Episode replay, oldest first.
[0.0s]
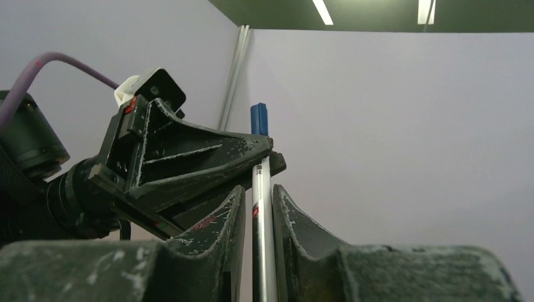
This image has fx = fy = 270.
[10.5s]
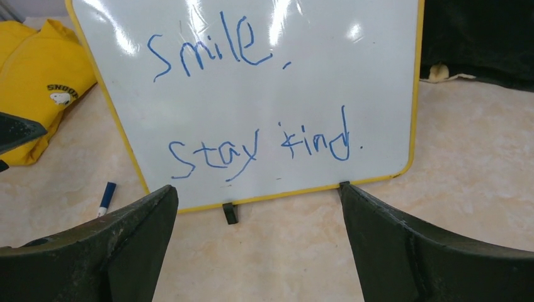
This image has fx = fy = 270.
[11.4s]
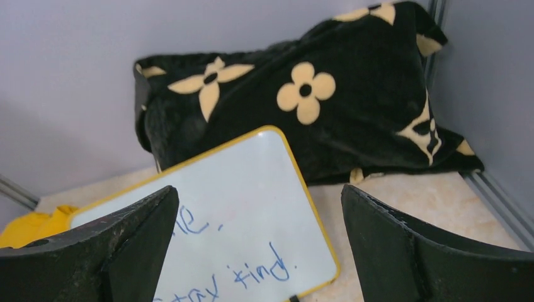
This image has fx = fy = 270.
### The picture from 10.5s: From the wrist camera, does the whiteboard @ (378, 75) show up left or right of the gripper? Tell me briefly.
Hmm, right.

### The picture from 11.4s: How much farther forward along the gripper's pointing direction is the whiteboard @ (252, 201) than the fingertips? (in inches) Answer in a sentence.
I'd say 5.1 in.

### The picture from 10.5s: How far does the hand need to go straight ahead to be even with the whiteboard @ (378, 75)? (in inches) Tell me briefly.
7.0 in in the pointing direction.

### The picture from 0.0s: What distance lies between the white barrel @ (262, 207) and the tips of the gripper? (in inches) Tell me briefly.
Close to 0.8 in.

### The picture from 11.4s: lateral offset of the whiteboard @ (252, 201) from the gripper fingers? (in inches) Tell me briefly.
0.7 in left to line up with the whiteboard @ (252, 201).

